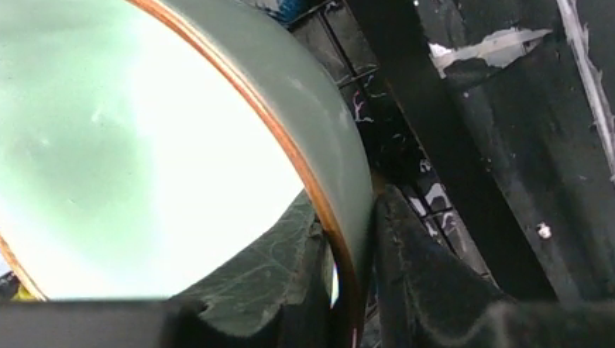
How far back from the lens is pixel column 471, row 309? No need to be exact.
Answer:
It's roughly 7 centimeters from the lens.
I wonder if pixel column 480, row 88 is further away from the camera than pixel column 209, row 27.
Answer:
yes
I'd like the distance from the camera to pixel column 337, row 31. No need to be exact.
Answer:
That's 28 centimeters.
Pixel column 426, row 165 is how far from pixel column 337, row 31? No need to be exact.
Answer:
They're about 8 centimeters apart.
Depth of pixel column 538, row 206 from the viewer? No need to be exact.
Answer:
It's roughly 27 centimeters from the lens.
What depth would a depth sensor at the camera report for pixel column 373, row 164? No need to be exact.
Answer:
About 30 centimeters.
